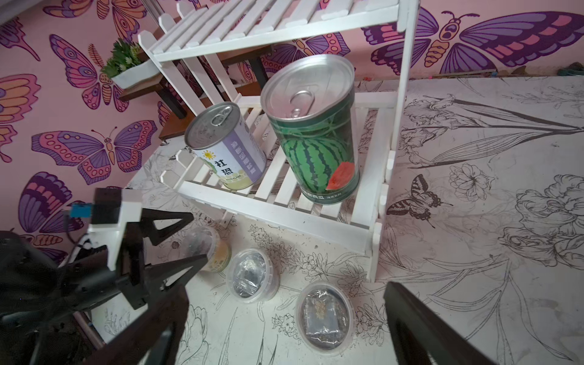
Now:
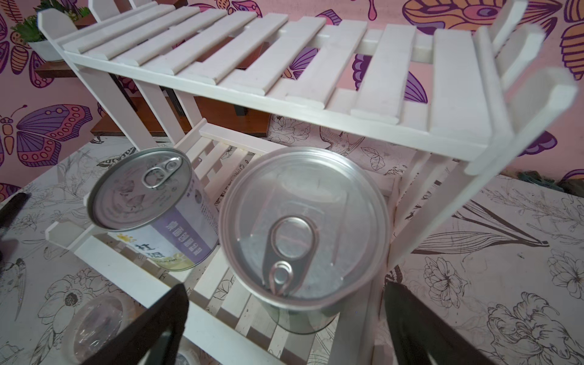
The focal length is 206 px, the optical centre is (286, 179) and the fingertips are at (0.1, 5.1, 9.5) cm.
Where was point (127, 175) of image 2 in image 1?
[202, 123]
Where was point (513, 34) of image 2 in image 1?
out of view
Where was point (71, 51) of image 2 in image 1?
[158, 53]
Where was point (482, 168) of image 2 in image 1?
[404, 22]
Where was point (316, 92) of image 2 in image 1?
[301, 14]
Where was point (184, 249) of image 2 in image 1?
[244, 167]
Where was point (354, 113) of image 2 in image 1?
[323, 18]
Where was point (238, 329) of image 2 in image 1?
[288, 207]
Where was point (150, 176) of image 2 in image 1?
[215, 120]
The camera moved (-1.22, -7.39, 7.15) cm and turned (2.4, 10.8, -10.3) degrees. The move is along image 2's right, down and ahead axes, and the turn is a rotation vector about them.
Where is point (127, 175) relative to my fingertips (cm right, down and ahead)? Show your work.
Match in image 1: (202, 123)
Lens distortion: small, but non-square pixels can throw off triangulation
Depth ~ 16.6 cm
Right of the camera = (x - centre x) * depth / focal length = (127 - 286) * 16.6 / 206 = -12.8 cm
Down from the camera = (y - centre y) * depth / focal length = (175 - 179) * 16.6 / 206 = -0.3 cm
From the fingertips = (right, down, depth) - fingertips = (-12.8, -0.3, 16.6) - (0.1, 5.1, 9.5) = (-12.9, -5.4, 7.1) cm
Between the fingers? no
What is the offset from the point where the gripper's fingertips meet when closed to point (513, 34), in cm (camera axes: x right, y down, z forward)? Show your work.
Match in image 1: out of view, so can't triangulate
Depth ~ 9.5 cm
Right of the camera ~ 10.5 cm
Down from the camera ~ -6.2 cm
From the fingertips = (right, down, depth) - fingertips = (10.5, -6.2, 9.5) - (0.1, 5.1, 9.5) = (10.4, -11.3, 0.0) cm
Between the fingers? no
